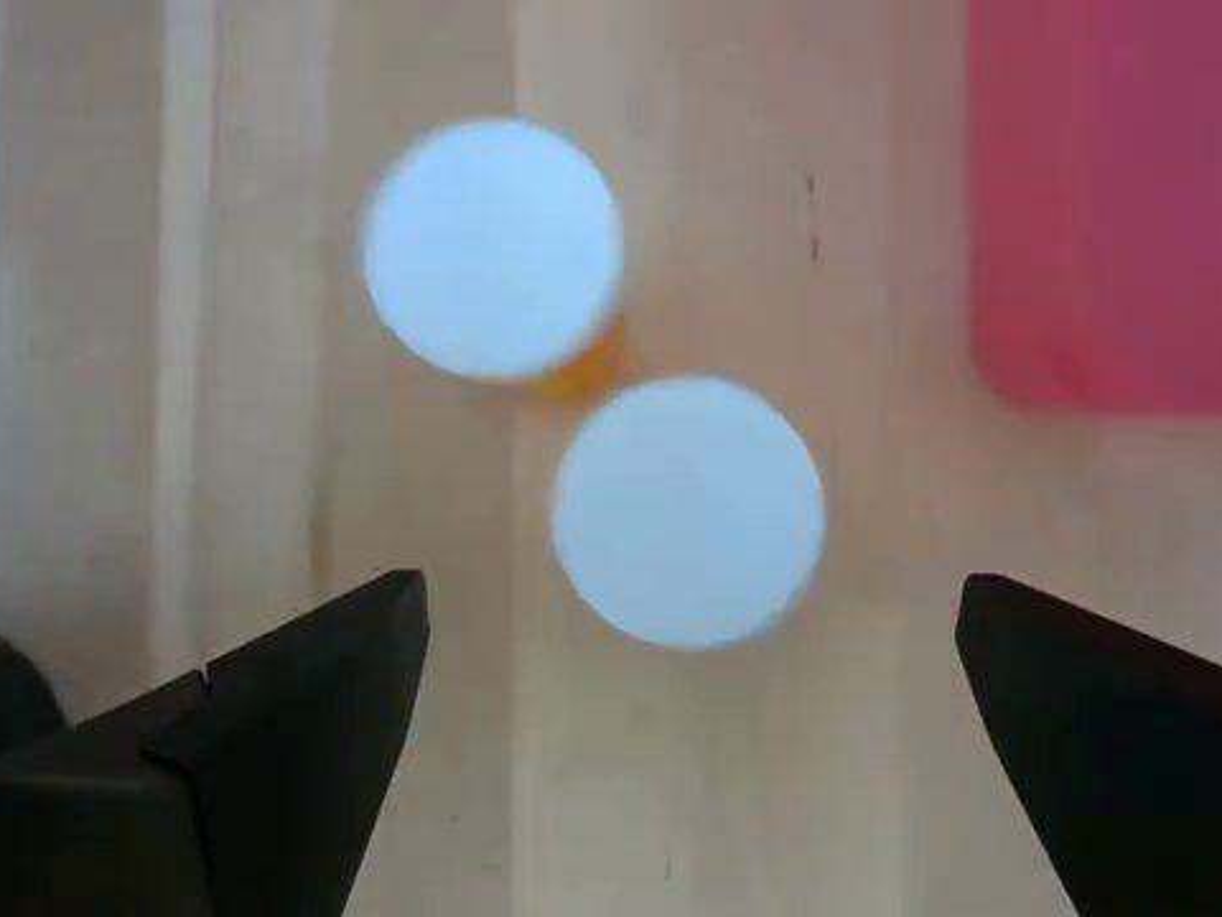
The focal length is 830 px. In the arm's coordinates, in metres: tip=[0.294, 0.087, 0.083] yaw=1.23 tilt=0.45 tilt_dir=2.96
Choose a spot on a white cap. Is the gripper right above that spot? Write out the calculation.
White cap: at (688, 500)
Going straight down, the gripper lands at: (663, 597)
Offset right in the picture ≈ 0.004 m
Offset up in the picture ≈ 0.016 m
Picture right, in the arm's axes = (cos(yaw), sin(yaw)) = (cos(1.23), sin(1.23)) = (0.334, 0.942)
Picture up, in the arm's axes = (-sin(yaw), cos(yaw)) = (-0.942, 0.334)
Move = offset right × picture right + offset up × picture up = 0.004 × (0.334, 0.942) + 0.016 × (-0.942, 0.334) = (-0.014, 0.009) m
New position = tip + move = (0.294, 0.087) + (-0.014, 0.009) = (0.280, 0.096) m
Length of the move = √((-0.014)² + 0.009²) = 0.017 m
Lined up (within 0.02 m)? 0.017 < 0.02, so yes
